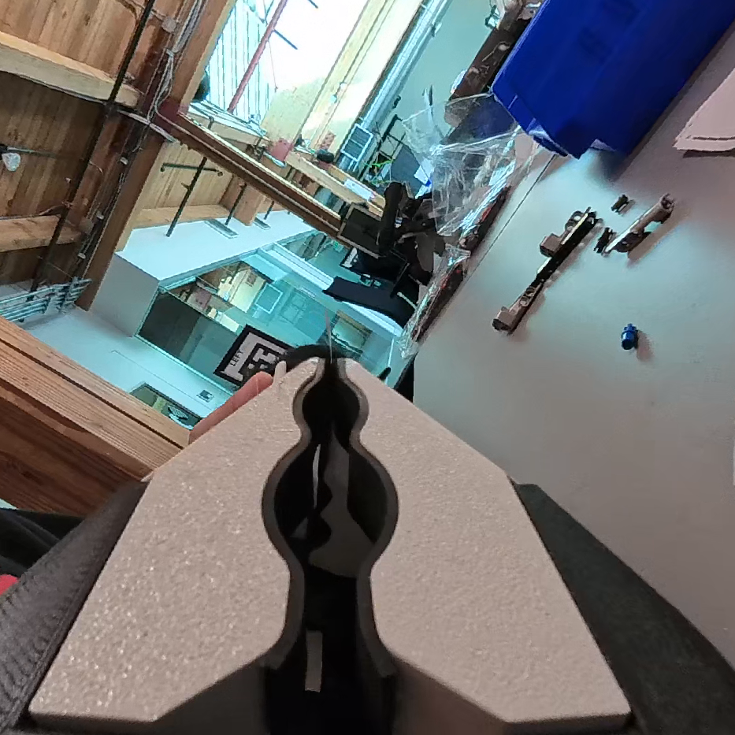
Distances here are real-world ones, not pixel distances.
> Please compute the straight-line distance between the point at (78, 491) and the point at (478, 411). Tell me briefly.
Close to 67.3 cm.
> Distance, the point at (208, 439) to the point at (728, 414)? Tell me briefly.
roughly 15.3 cm
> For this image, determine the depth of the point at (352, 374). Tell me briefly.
Around 12.4 cm.
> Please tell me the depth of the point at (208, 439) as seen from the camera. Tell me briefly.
Depth: 10.2 cm.
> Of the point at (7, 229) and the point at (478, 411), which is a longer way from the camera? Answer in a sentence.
The farther one is the point at (7, 229).
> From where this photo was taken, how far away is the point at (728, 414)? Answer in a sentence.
The depth is 18.6 cm.
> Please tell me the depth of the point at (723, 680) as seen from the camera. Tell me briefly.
6.7 cm or so.
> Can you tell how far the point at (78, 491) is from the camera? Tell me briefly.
Close to 86.1 cm.
